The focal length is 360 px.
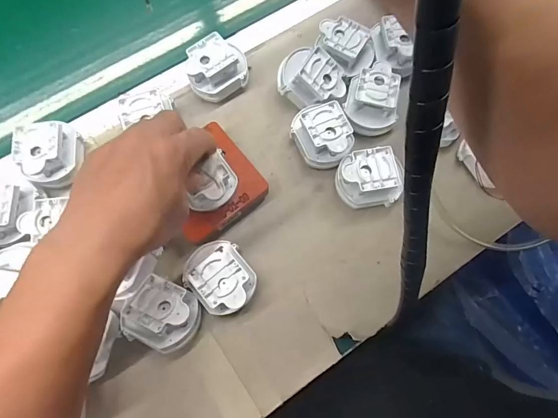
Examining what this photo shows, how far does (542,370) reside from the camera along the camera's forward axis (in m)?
0.786

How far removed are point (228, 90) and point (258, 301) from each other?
24.2cm

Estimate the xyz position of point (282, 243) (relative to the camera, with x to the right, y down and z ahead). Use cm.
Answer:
(0.4, 3.7, 39.1)

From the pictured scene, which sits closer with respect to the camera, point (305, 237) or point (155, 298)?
point (155, 298)

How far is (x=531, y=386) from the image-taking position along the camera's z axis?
2.628 ft

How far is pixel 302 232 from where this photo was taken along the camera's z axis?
15.53 inches

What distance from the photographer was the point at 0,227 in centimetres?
34.1

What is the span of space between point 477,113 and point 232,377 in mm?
310

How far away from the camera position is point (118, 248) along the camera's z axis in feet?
0.742

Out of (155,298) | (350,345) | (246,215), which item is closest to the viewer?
(155,298)

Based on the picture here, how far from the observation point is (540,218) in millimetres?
238

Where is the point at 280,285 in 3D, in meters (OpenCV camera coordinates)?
(0.002, 0.081, 0.378)

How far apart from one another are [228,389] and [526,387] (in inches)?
31.04

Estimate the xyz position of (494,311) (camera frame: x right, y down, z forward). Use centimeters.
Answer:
(49.4, 23.6, 82.6)

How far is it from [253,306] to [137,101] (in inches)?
9.65

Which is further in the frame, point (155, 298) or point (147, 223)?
point (155, 298)

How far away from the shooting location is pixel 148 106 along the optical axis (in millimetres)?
377

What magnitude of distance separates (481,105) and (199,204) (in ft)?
0.871

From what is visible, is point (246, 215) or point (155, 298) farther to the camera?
point (246, 215)

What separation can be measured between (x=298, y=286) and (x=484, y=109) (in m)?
0.253

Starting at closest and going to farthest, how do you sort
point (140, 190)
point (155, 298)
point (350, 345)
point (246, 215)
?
point (140, 190)
point (155, 298)
point (350, 345)
point (246, 215)

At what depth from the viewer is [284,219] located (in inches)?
15.64

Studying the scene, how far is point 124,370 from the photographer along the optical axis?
13.56 inches
